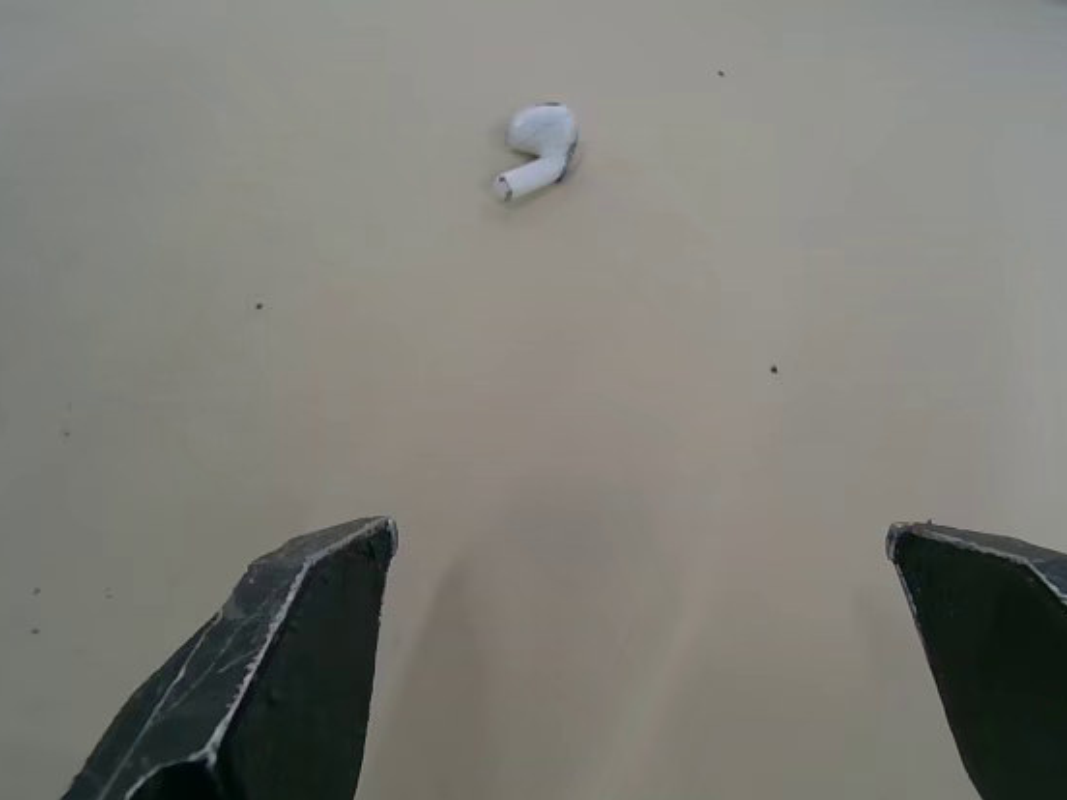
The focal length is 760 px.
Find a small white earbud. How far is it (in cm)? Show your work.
Position in the image: (538, 145)
Edge pixels: (509, 146), (571, 161)
Apparent size = √((571 − 509)² + (161 − 146)²) = 64 px
Physical size ≈ 1.5 cm
Distance from the camera = focal length × physical size / apparent size = 760 × 1.5 / 64 = 17.8 cm
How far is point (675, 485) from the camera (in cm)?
13.7
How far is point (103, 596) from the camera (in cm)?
11.0
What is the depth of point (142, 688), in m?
0.062
